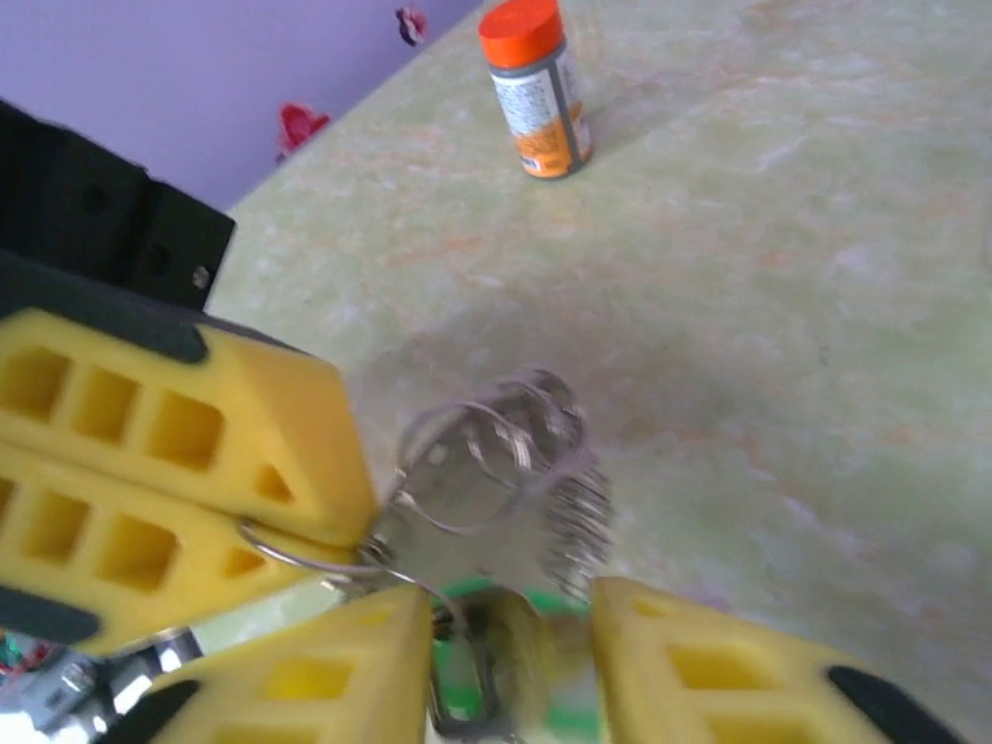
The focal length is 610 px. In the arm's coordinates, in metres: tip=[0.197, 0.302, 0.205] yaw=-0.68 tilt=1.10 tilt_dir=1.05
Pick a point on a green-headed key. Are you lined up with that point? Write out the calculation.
Green-headed key: at (465, 659)
Going straight down, the gripper lands at: (519, 616)
Error right in the picture: about -0.009 m
Error up in the picture: about -0.006 m
Picture right, in the arm's axes = (cos(yaw), sin(yaw)) = (cos(-0.68), sin(-0.68)) = (0.778, -0.629)
Picture up, in the arm's axes = (-sin(yaw), cos(yaw)) = (0.629, 0.778)
Move = error right * picture right + error up * picture up = -0.009 * (0.778, -0.629) + (-0.006) * (0.629, 0.778) = (-0.011, 0.001) m
Target = tip + move = (0.197, 0.302) + (-0.011, 0.001) = (0.186, 0.303) m
Distance to move = sqrt((-0.011)^2 + 0.001^2) = 0.011 m
Lined up (within 0.02 m)? 0.011 < 0.02, so yes
